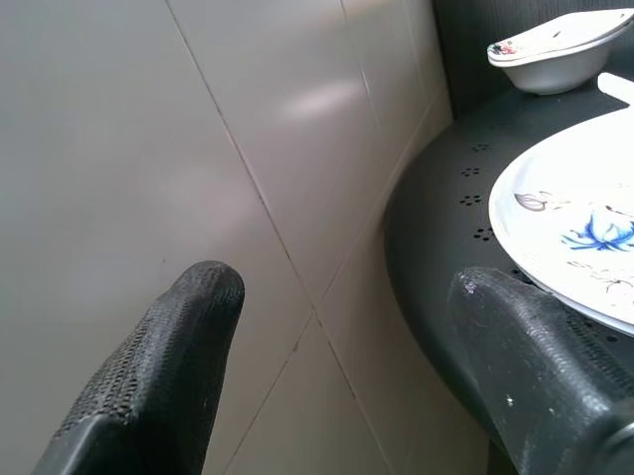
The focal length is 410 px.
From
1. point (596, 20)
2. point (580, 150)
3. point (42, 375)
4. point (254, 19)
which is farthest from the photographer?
point (596, 20)

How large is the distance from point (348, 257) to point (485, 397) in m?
0.231

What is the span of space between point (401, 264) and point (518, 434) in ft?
0.736

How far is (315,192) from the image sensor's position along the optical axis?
0.279m

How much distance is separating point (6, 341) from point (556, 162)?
31.8cm

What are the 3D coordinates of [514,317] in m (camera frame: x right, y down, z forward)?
(0.036, 0.015, 0.073)

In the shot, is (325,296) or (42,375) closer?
(42,375)

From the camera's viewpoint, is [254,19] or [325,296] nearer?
[254,19]

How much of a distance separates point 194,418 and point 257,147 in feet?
0.580

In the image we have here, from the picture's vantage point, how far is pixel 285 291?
0.242 m

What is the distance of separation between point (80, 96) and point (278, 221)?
0.122 metres

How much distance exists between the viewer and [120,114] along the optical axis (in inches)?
6.05

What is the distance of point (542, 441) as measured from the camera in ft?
0.210

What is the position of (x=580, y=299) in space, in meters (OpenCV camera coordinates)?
(0.122, 0.029, 0.186)

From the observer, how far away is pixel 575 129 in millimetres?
282

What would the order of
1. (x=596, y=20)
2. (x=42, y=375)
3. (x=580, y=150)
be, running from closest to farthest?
(x=42, y=375) < (x=580, y=150) < (x=596, y=20)

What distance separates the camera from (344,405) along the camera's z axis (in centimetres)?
29.4

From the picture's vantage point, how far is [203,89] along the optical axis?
19.2 centimetres

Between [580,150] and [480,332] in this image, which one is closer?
[480,332]

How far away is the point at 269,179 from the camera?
23.5 centimetres

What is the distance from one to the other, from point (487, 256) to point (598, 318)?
8.3 centimetres

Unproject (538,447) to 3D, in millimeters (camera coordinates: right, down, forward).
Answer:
(36, 34, 65)

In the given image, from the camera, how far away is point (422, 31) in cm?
55.3
